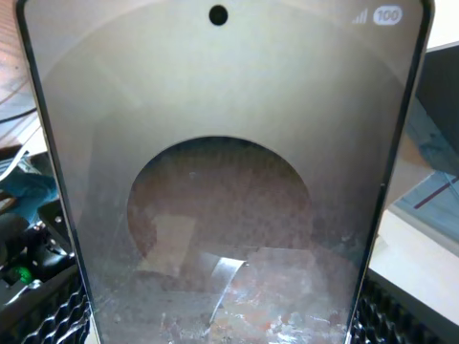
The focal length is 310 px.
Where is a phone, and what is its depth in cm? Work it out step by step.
Pixel: (223, 104)
Endpoints: (55, 172), (390, 172)
Size in pixels = 390 - 55 = 335 px
Real size ≈ 7.8 cm
Depth = focal length × real size / size in pixels = 310 × 7.8 / 335 = 7.2 cm
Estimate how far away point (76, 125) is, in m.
0.069
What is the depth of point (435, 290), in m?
1.909
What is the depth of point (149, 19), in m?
0.060
